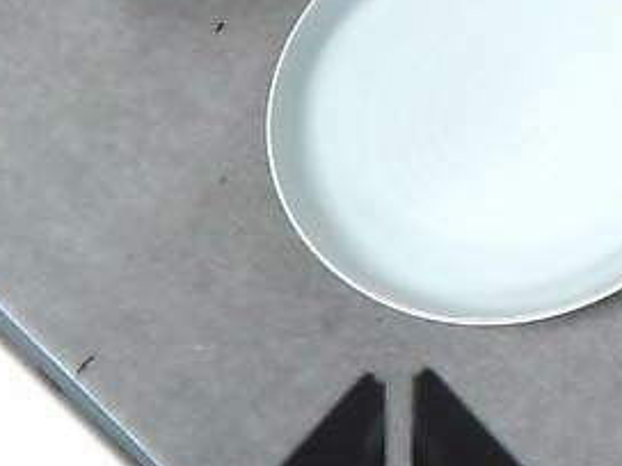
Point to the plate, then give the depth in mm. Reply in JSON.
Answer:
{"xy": [511, 103], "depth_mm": 399}

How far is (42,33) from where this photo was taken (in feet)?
1.639

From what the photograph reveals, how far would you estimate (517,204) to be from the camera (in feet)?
1.260

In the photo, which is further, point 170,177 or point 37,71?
point 37,71

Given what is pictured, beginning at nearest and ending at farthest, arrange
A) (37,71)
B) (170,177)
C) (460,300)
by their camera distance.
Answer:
(460,300)
(170,177)
(37,71)

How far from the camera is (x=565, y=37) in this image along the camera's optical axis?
0.401 metres

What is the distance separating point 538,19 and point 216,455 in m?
0.212

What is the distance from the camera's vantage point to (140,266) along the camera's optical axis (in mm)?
435

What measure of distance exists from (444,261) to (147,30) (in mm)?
189

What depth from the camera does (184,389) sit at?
1.339ft

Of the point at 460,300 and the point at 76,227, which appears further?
the point at 76,227

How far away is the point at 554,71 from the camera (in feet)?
1.305

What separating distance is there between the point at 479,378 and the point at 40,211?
0.209 meters

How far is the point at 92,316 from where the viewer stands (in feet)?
1.421

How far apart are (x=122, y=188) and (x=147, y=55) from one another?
66 mm

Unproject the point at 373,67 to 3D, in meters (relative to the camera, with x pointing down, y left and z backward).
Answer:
(-0.069, -0.026, -0.426)

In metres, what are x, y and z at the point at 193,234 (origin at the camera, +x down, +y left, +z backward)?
(0.000, 0.048, -0.432)

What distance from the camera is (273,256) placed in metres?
0.416
